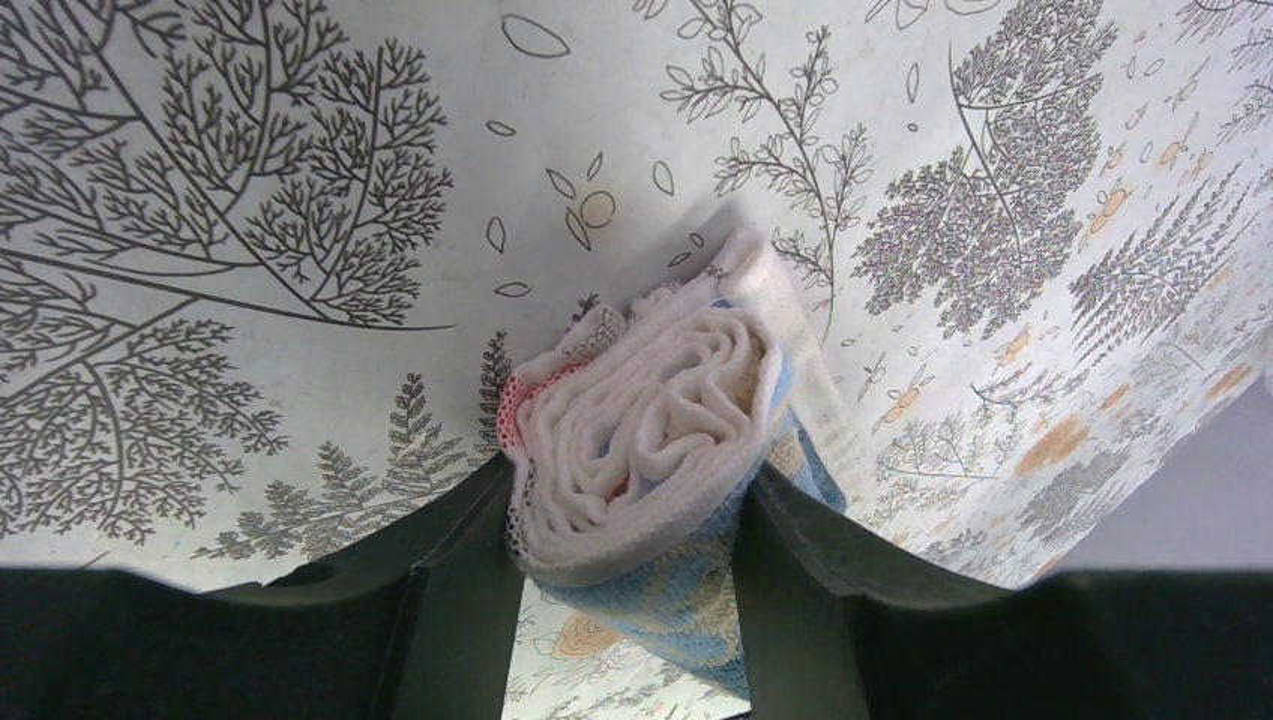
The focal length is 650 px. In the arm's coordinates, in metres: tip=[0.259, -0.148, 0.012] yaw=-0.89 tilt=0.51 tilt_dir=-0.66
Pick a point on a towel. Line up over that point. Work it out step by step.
Towel: pixel (677, 393)
Spot straight below the gripper: (627, 451)
Error right in the picture ≈ 0.003 m
Error up in the picture ≈ 0.029 m
Picture right, in the arm's axes = (cos(yaw), sin(yaw)) = (cos(-0.89), sin(-0.89)) = (0.629, -0.777)
Picture up, in the arm's axes = (-sin(yaw), cos(yaw)) = (0.777, 0.629)
Move = error right * picture right + error up * picture up = 0.003 * (0.629, -0.777) + 0.029 * (0.777, 0.629) = (0.024, 0.016) m
Goal = tip + move = (0.259, -0.148) + (0.024, 0.016) = (0.283, -0.132) m
Length of the move = sqrt(0.024^2 + 0.016^2) = 0.029 m
Lined up before moving (within 0.02 m)? 0.029 >= 0.02, so no
